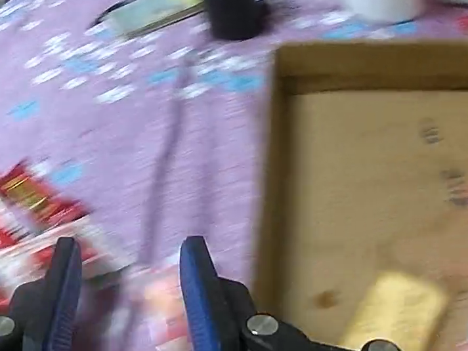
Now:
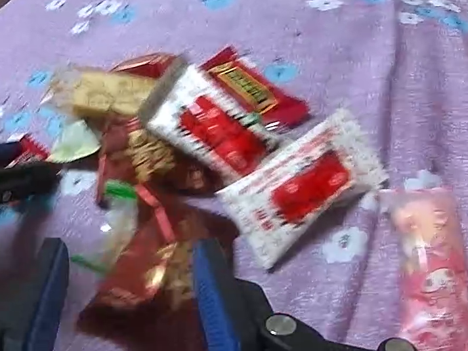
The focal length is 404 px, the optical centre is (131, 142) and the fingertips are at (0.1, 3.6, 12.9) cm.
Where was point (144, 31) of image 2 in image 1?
out of view
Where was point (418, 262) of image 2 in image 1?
[161, 333]
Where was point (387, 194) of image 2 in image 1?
[146, 274]
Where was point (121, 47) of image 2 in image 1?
out of view
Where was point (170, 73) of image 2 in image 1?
out of view
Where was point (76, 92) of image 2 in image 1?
out of view
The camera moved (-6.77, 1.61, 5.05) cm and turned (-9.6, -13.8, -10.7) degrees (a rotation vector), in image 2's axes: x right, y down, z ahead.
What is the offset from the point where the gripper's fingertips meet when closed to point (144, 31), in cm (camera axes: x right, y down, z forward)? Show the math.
Match in image 1: out of view, so can't triangulate
Depth ≈ 32.0 cm
Right of the camera ≈ 1.1 cm
Down from the camera ≈ -9.0 cm
From the fingertips = (right, down, depth) - fingertips = (1.1, -9.0, 32.0) - (0.1, 3.6, 12.9) = (1.0, -12.6, 19.1) cm
Is that point where the fingertips would close? no
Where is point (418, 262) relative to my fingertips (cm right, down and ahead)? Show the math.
Match in image 1: (161, 333)
Lens distortion: too large to triangulate
Depth ≈ 11.5 cm
Right of the camera ≈ 10.5 cm
Down from the camera ≈ 4.4 cm
From the fingertips = (right, down, depth) - fingertips = (10.5, 4.4, 11.5) - (0.1, 3.6, 12.9) = (10.4, 0.8, -1.4) cm
Is that point where the fingertips would close? no
